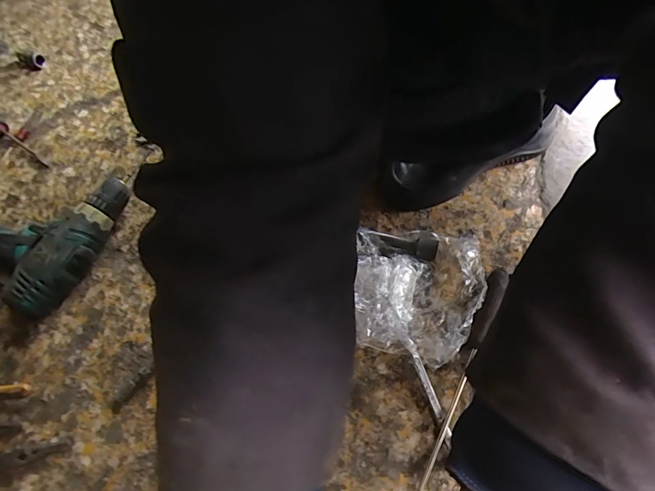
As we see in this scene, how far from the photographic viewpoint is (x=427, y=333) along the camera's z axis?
429 millimetres

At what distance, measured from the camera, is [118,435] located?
409 mm

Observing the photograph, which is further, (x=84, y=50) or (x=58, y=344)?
(x=84, y=50)

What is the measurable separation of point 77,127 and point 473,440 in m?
0.716

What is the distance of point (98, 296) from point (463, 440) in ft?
1.576

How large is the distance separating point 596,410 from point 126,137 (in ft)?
2.221

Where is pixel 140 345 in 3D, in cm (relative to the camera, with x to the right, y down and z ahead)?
(-22.2, 12.1, 45.8)

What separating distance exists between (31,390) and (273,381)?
412 millimetres

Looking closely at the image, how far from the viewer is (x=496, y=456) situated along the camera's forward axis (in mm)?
140

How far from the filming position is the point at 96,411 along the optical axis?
1.384ft

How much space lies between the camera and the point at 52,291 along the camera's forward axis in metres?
0.468

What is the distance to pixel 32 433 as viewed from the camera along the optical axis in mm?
416

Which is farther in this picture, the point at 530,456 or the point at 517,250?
the point at 517,250

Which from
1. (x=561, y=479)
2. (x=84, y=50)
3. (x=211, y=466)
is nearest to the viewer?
(x=561, y=479)

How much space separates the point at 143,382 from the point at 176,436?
32.2 centimetres

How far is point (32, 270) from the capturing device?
0.458 metres

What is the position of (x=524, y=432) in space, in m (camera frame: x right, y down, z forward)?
(0.075, 0.071, 0.138)

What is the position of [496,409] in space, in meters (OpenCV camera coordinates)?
(0.071, 0.069, 0.151)

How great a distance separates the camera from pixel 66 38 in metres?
0.754

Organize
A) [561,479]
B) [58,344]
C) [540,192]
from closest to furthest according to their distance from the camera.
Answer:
[561,479], [58,344], [540,192]

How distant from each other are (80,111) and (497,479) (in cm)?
75.9

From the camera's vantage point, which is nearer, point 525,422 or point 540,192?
point 525,422

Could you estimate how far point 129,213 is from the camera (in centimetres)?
54.8
